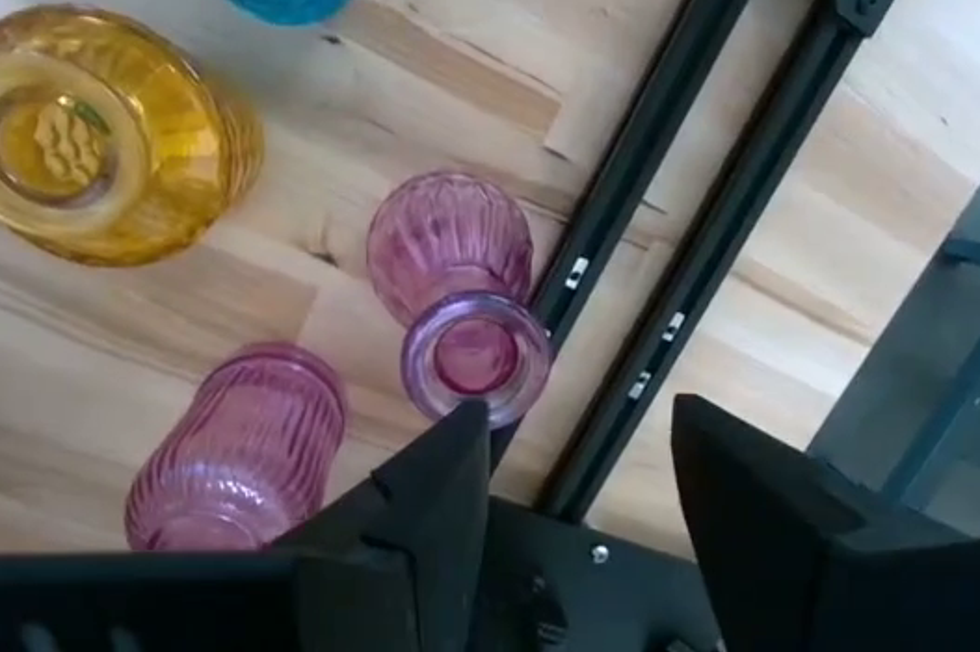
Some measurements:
Which statement about distance from the camera is true: the black metal frame rails at 707,264 is nearer or the taller pink vase at 471,350 is nearer?
Answer:
the taller pink vase is nearer
If you rotated the image a half turn, which side of the taller pink vase at 471,350 would the black metal frame rails at 707,264 be on, right or left?
Answer:
left
Which of the black metal frame rails at 707,264 or the taller pink vase at 471,350 could the wrist camera touch with a shorter straight move?
Answer:
the taller pink vase
Sharing only one half of the picture, left or right, which half would mostly show the black metal frame rails at 707,264?
Answer:
right
